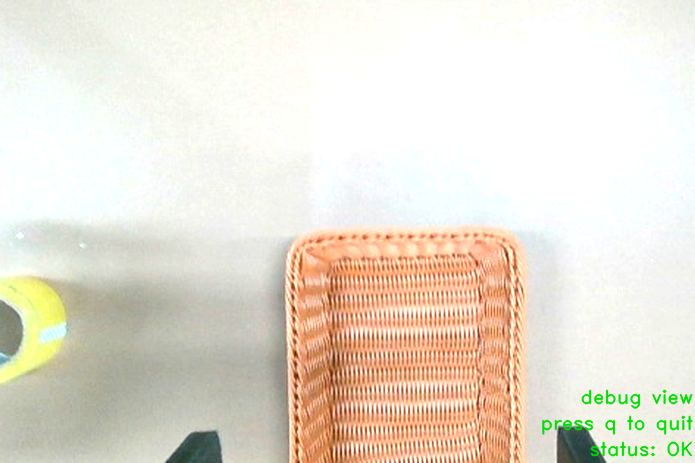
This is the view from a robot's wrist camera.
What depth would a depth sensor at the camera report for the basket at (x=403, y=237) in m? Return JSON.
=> {"answer_m": 0.599}
